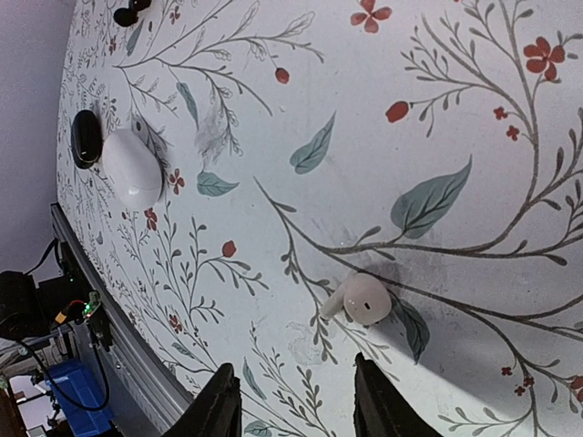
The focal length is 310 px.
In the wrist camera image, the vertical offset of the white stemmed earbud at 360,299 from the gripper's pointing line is 2.1 cm up.
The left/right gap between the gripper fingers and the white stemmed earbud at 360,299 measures 2.1 cm to the right.
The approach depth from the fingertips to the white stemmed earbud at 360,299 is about 1.5 cm.
